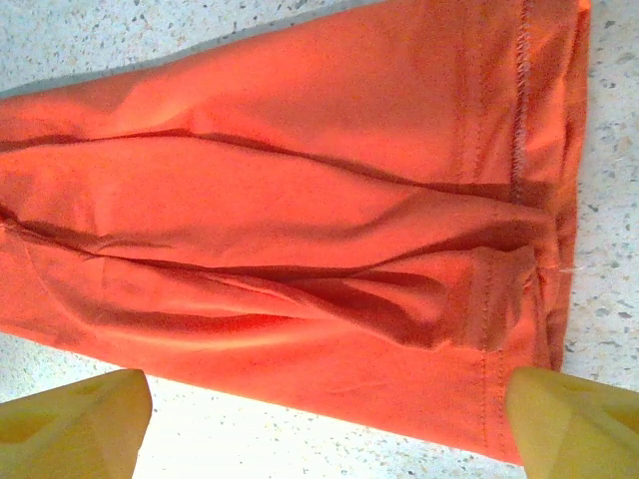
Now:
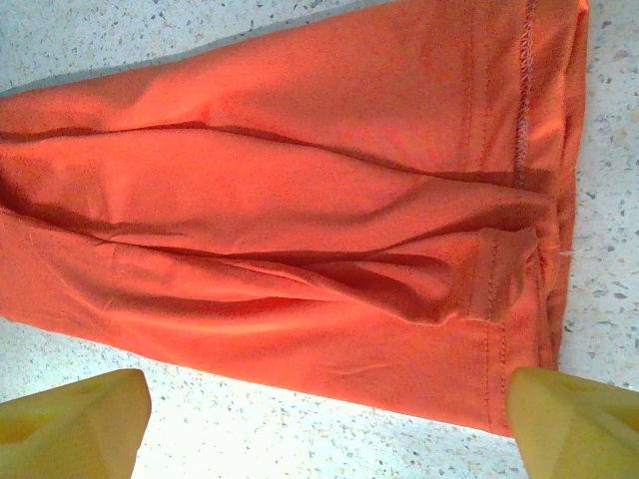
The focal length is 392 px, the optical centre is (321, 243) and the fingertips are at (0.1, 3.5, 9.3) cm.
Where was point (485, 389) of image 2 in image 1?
[481, 413]
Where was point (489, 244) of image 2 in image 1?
[484, 266]
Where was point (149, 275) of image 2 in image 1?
[137, 290]
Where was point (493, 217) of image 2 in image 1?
[489, 233]
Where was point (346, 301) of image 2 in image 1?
[334, 321]
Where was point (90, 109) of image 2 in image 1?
[73, 116]
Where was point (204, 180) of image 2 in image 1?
[190, 190]
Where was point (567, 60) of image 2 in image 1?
[567, 64]
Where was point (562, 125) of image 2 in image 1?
[562, 134]
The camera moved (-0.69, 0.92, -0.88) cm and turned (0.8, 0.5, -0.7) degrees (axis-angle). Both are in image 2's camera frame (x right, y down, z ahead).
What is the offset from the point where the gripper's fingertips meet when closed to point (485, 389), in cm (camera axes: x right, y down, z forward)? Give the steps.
Match in image 1: (481, 413)
Lens distortion: small
Without the rotation = (481, 413) rotated by (-0.8, -0.5, 0.7) degrees = (476, 421)
Parallax in y = 421 - 389 = 32 px
Pixels from centre = 421 - 243 = 178 px
Depth = (focal length · move down - pixels from centre · move ahead) / parallax = (392 · 0.92 - 178 · (-0.88)) / 32 = (360.64 - (-156.64)) / 32 = 517.28 / 32 = 16.2 cm
Right of the camera = (x - centre x) · depth / focal length = (485 - 321) · 16.2 / 392 = 6.8 cm
Down from the camera = (y - centre y) · depth / focal length = (389 - 243) · 16.2 / 392 = 6.0 cm
From the fingertips = (right, down, depth) - fingertips = (6.8, 6.0, 16.2) - (0.1, 3.5, 9.3) = (6.7, 2.5, 6.9) cm
If I closed now, would that point be between the fingertips? no
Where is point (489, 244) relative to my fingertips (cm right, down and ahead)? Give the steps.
Match in image 1: (484, 266)
Lens distortion: small
Without the rotation = (484, 266) rotated by (-0.8, -0.5, 0.7) degrees = (480, 273)
Parallax in y = 273 - 244 = 29 px
Pixels from centre = 273 - 243 = 30 px
Depth = (focal length · move down - pixels from centre · move ahead) / parallax = (392 · 0.92 - 30 · (-0.88)) / 29 = (360.64 - (-26.4)) / 29 = 387.04 / 29 = 13.3 cm
Right of the camera = (x - centre x) · depth / focal length = (489 - 321) · 13.3 / 392 = 5.7 cm
Down from the camera = (y - centre y) · depth / focal length = (244 - 243) · 13.3 / 392 = 0.0 cm
From the fingertips = (right, down, depth) - fingertips = (5.7, 0.0, 13.3) - (0.1, 3.5, 9.3) = (5.6, -3.5, 4.0) cm
If I closed now, would that point be between the fingertips? no
